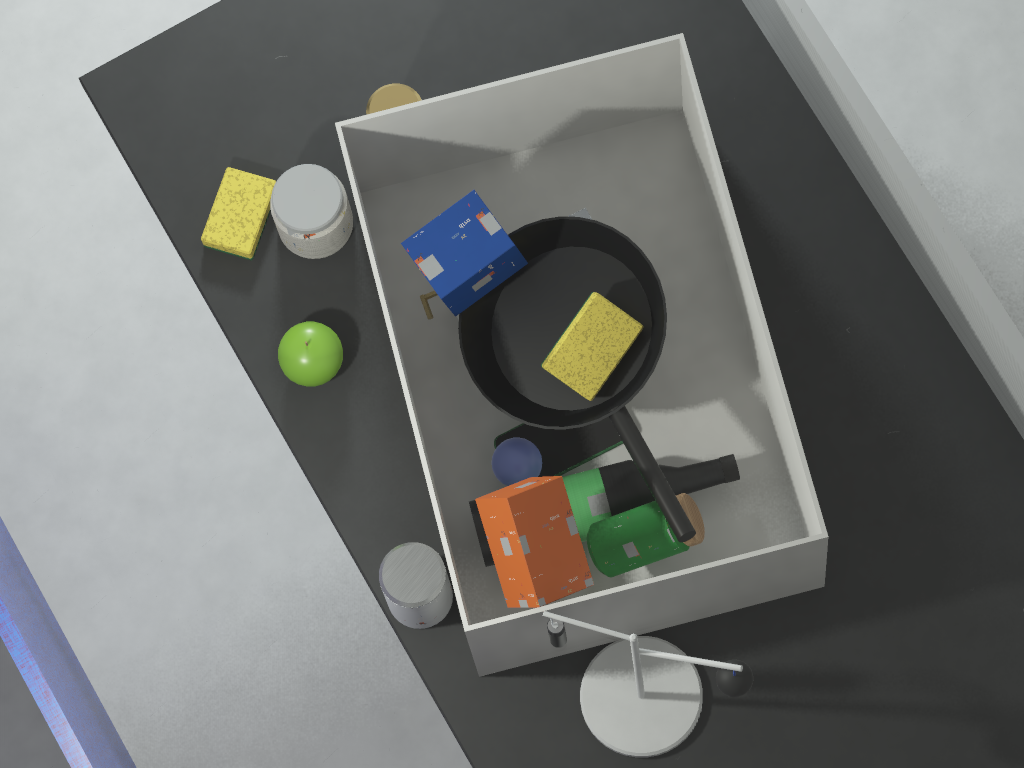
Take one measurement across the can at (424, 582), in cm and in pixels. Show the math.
Physical size ~ 7.2 cm
Edge pixels: (385, 595), (447, 575)
Size in the image = sqrt((447 - 385)**2 + (595 - 575)**2) = 65 px
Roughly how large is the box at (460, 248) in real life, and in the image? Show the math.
Physical size ~ 10.3 cm
Edge pixels: (437, 216), (491, 289)
Size in the image = sqrt((491 - 437)**2 + (289 - 216)**2) = 91 px
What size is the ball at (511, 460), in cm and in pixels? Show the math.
Physical size ~ 5.5 cm
Edge pixels: (492, 467), (539, 452)
Size in the image = sqrt((539 - 492)**2 + (467 - 452)**2) = 49 px
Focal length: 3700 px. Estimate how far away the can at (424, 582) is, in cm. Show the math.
Depth = focal length * physical size / size in the image = 3700 * 7.2 / 65 = 409.8 cm
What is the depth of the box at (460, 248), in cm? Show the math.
Depth = focal length * physical size / size in the image = 3700 * 10.3 / 91 = 418.8 cm
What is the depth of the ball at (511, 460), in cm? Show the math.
Depth = focal length * physical size / size in the image = 3700 * 5.5 / 49 = 415.3 cm
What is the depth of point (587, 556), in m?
4.172
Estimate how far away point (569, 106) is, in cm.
422.5
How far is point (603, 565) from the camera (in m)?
4.074
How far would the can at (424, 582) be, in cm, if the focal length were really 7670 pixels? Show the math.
Depth = focal length * physical size / size in the image = 7670 * 7.2 / 65 = 849.6 cm
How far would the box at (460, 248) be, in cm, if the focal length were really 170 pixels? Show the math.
Depth = focal length * physical size / size in the image = 170 * 10.3 / 91 = 19.2 cm
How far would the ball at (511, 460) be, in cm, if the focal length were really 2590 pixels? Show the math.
Depth = focal length * physical size / size in the image = 2590 * 5.5 / 49 = 290.7 cm
